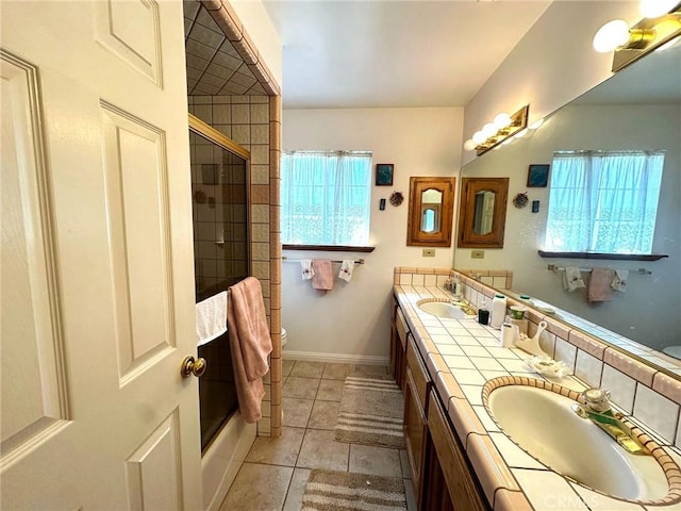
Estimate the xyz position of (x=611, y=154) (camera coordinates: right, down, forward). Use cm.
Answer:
(97, -36, 99)

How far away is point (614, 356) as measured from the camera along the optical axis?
0.86 m

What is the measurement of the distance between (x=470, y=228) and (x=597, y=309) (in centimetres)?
123

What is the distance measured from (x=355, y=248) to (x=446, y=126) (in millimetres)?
1301

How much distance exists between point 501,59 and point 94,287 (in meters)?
2.20

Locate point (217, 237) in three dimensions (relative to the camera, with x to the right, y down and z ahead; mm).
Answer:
(-624, -89, 1405)

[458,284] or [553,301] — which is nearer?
[553,301]

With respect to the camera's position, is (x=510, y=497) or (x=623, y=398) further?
(x=623, y=398)

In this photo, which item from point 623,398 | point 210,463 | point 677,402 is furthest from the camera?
point 210,463

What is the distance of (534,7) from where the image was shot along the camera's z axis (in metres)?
1.26

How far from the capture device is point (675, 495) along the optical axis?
56cm

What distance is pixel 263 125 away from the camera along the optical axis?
1.51 metres

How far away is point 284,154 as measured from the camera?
2.52 m

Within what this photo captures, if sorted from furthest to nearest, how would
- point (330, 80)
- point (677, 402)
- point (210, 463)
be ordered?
point (330, 80) > point (210, 463) > point (677, 402)

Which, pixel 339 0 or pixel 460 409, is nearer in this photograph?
pixel 460 409

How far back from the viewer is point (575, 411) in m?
0.82

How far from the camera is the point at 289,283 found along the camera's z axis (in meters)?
2.64

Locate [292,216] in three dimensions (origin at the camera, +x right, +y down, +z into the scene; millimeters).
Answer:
(-446, -358, 2551)

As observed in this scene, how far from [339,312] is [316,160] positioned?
1.42 metres

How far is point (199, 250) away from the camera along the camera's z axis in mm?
1275

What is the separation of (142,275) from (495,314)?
5.01 feet

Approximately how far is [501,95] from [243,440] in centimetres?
257

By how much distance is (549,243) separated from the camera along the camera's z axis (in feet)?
4.32
